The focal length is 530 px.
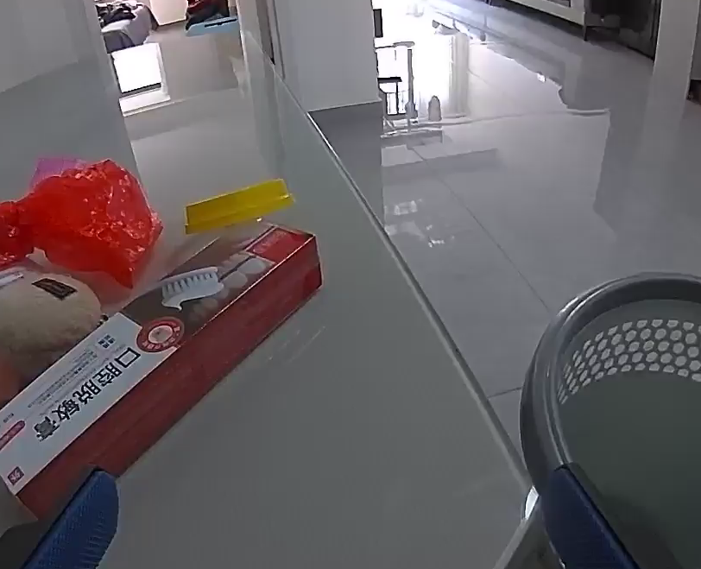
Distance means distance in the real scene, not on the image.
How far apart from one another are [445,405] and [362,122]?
2404mm

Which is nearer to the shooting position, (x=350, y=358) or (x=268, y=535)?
(x=268, y=535)

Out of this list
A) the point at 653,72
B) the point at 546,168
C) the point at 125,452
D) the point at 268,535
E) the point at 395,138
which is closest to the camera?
the point at 268,535

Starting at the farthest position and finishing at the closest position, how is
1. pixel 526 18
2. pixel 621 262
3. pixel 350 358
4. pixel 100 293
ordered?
pixel 526 18 → pixel 621 262 → pixel 100 293 → pixel 350 358

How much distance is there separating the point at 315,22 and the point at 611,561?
244.2cm

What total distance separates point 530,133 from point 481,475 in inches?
94.52

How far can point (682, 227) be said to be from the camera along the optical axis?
1.70 metres

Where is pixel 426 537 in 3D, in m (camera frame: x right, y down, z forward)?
(0.033, 0.104, 0.202)

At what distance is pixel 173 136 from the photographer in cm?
55.9

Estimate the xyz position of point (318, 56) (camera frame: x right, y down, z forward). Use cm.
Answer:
(-14.0, -105.3, 228.8)

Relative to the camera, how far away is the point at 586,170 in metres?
2.05

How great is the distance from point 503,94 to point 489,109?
274mm

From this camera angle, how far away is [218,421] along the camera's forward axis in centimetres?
25.5

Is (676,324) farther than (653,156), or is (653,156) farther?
(653,156)

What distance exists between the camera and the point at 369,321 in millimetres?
306

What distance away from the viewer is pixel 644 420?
0.39 metres

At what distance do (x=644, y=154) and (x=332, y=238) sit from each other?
7.742 feet

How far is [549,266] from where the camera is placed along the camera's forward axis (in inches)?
61.38

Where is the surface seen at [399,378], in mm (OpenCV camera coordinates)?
(25, 48, 270)

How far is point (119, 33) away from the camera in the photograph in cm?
332.5

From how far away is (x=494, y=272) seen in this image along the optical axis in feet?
5.10

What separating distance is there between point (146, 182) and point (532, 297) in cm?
121.8

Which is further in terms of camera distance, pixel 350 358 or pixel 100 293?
pixel 100 293
